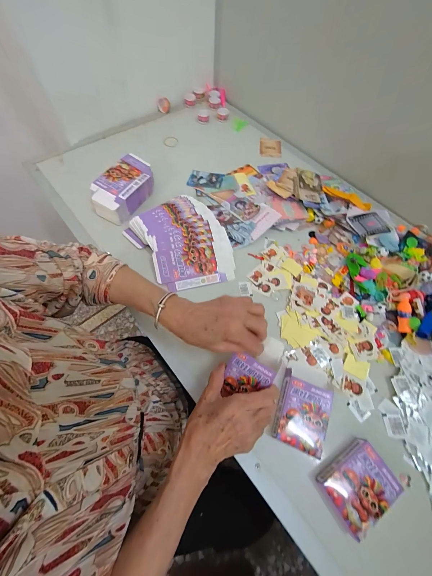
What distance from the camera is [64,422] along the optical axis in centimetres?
19.5

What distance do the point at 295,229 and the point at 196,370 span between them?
1.217 feet

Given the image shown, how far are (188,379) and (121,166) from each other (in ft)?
1.547

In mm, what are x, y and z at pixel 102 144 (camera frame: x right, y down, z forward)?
(-318, -401, 625)

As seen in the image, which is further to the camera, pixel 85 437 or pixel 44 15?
pixel 44 15

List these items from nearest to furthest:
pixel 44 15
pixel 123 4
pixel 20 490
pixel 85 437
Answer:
pixel 20 490 < pixel 85 437 < pixel 123 4 < pixel 44 15

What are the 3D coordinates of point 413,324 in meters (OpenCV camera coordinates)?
(0.351, 0.065, 0.396)

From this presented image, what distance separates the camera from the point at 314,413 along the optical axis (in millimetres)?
329

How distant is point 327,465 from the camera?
0.319 m

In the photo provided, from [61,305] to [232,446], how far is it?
285mm

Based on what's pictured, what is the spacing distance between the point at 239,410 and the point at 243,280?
0.249 metres

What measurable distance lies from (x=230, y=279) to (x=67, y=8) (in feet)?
2.008

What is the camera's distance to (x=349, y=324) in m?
0.398

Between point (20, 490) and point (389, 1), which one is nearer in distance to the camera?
point (20, 490)

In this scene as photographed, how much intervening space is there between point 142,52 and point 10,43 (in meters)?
0.292

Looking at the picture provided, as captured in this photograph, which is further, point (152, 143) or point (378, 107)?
point (152, 143)

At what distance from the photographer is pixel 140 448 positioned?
0.325m

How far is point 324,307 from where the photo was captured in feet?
1.361

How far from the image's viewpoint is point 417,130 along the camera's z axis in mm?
508

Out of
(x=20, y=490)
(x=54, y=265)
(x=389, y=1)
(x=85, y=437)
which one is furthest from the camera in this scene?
(x=389, y=1)

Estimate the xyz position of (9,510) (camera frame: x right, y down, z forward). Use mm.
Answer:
(-142, 153, 153)

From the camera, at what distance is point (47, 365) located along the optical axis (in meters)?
0.199

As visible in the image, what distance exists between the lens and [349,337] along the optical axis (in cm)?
39.1
